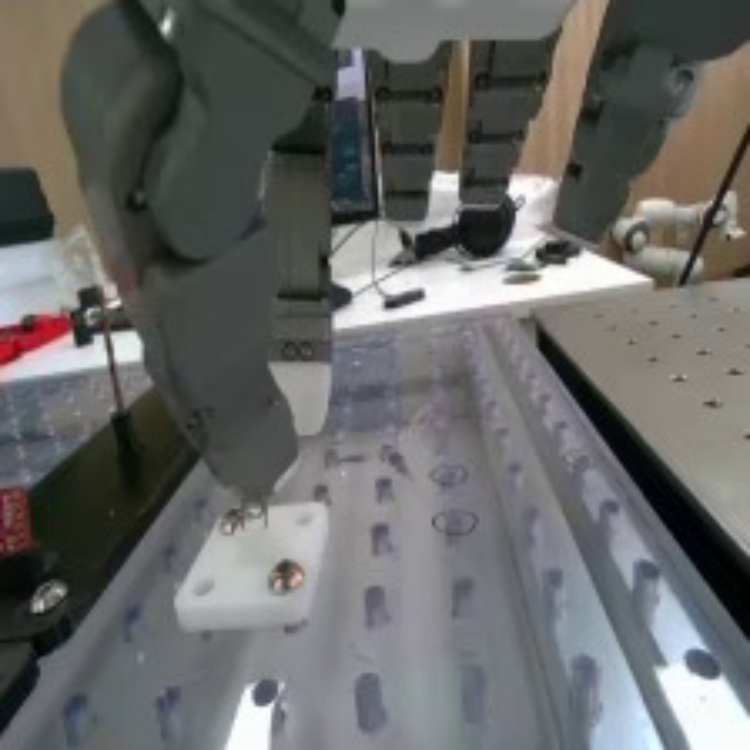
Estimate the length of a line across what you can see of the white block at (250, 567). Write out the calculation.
Real size: about 4.0 cm
Opposite edges: (190, 570), (321, 564)
Size in pixels = sqrt((321 - 190)^2 + (570 - 564)^2) = 131 px
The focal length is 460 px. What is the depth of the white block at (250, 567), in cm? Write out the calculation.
Depth = focal length * real size / size in pixels = 460 * 4.0 / 131 = 14.0 cm
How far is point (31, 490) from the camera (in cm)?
20.0
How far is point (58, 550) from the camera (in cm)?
15.9
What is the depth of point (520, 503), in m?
0.156
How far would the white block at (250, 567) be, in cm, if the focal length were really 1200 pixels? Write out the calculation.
Depth = focal length * real size / size in pixels = 1200 * 4.0 / 131 = 36.6 cm
